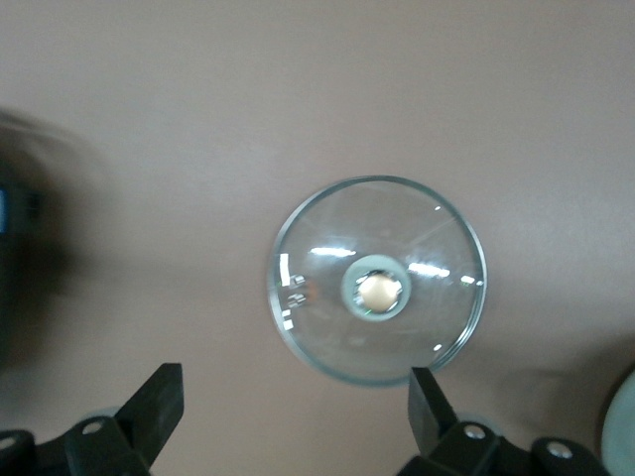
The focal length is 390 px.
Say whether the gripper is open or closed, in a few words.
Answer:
It is open.
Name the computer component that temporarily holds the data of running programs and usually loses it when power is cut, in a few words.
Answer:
RAM (random-access memory)
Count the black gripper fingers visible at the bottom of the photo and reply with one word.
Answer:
Two
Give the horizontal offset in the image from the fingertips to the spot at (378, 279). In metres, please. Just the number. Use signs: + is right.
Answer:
0.067
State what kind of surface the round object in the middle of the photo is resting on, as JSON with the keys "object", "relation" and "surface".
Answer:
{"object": "round clear glass object", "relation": "on", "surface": "plain light greyish-beige surface"}
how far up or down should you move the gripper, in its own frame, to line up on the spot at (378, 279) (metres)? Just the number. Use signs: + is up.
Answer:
0.006
